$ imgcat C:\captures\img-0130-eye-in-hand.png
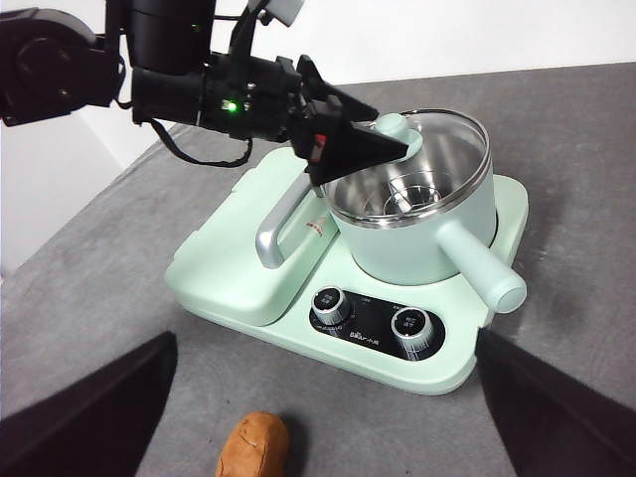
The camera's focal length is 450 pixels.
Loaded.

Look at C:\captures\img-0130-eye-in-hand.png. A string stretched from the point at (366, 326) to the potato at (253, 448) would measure 13.9 cm.
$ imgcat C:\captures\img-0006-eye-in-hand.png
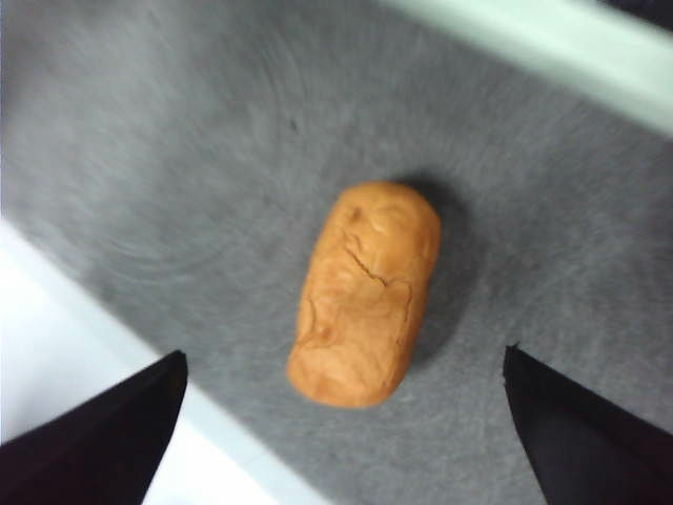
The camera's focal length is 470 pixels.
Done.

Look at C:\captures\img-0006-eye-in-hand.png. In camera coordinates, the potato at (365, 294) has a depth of 17.2 cm.
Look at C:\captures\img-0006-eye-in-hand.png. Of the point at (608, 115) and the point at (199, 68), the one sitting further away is the point at (199, 68).
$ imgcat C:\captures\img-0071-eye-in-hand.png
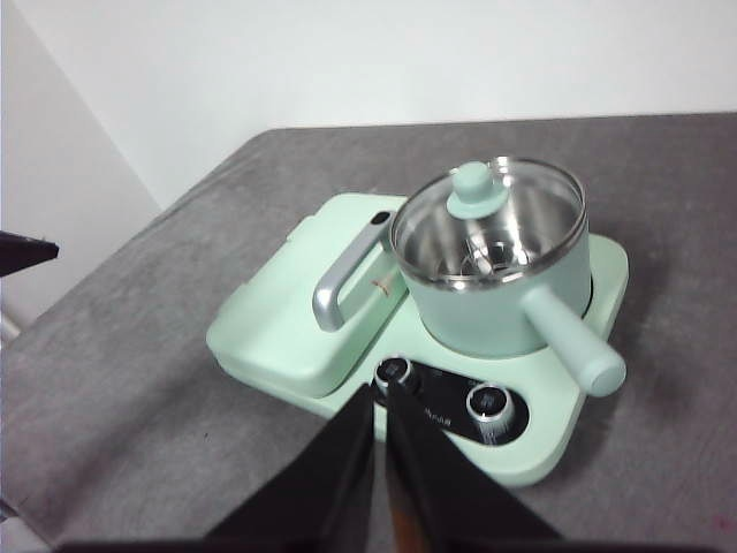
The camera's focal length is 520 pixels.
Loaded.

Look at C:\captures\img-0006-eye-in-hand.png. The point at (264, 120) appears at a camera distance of 24.1 cm.
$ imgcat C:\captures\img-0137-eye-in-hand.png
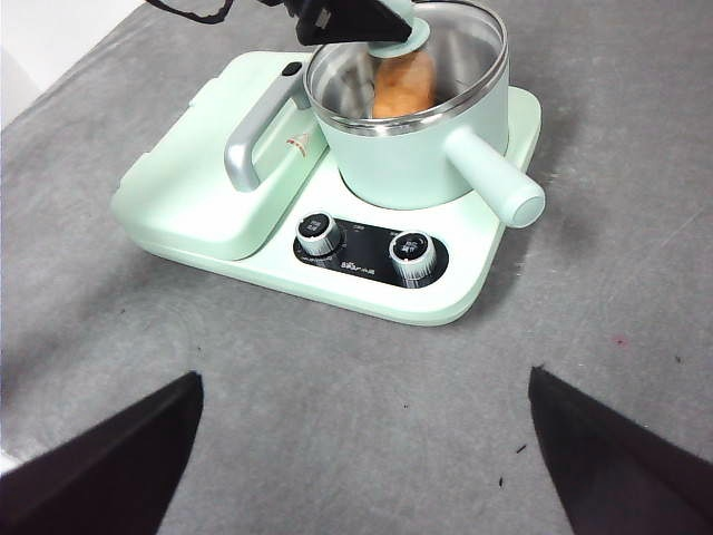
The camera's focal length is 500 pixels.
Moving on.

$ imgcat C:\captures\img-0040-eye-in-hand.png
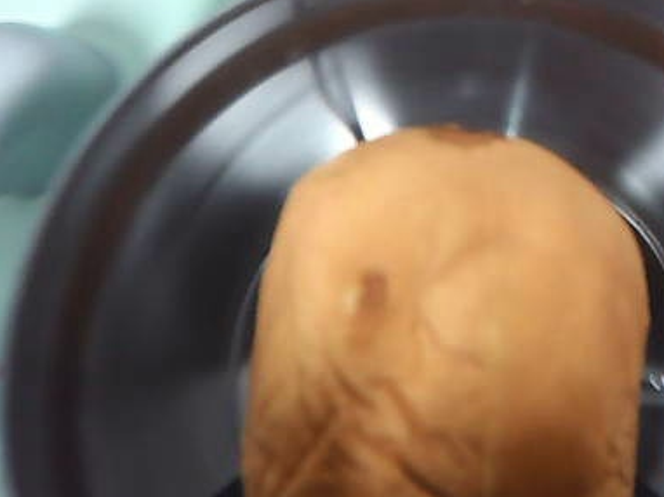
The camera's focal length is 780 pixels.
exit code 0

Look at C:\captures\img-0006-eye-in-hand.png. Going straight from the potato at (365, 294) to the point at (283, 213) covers 8.3 cm.
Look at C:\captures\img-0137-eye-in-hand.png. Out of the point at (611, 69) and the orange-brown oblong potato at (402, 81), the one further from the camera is the point at (611, 69).
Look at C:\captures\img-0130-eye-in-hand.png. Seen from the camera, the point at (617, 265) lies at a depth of 42.7 cm.
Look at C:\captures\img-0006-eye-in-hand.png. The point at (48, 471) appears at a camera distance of 7.4 cm.
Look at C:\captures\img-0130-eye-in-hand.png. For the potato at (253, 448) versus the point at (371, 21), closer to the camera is the potato at (253, 448).
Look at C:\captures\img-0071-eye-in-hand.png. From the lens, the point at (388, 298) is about 49.6 cm away.
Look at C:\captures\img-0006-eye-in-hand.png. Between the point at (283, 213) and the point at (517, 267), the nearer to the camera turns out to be the point at (517, 267).
